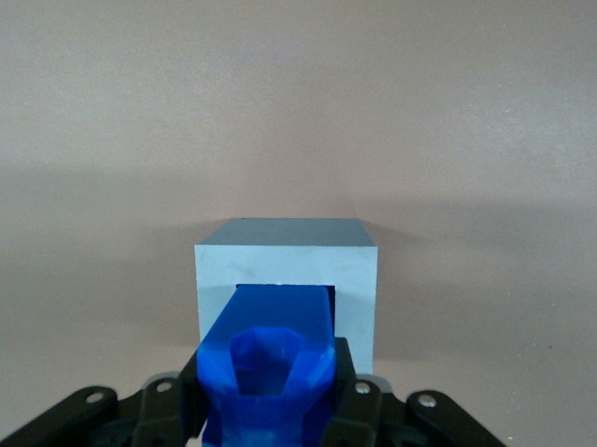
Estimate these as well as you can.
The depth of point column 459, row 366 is twenty-seven centimetres.
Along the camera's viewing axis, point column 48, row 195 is twenty-five centimetres out.
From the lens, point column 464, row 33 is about twenty-three centimetres away.
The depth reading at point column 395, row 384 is twenty-eight centimetres.
